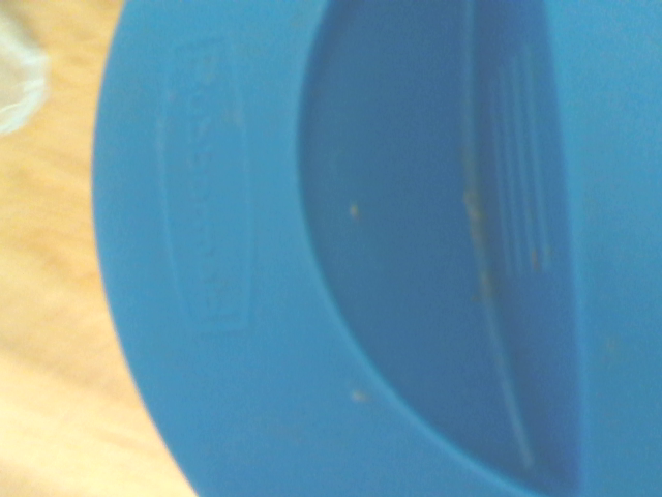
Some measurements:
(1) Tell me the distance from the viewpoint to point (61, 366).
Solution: Roughly 376mm
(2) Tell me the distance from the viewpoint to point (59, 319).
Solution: Roughly 376mm
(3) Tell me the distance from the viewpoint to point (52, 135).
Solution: Roughly 375mm
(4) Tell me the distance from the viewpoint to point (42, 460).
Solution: Roughly 376mm
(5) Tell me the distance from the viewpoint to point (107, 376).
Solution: Roughly 376mm
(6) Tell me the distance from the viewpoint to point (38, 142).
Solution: Roughly 375mm
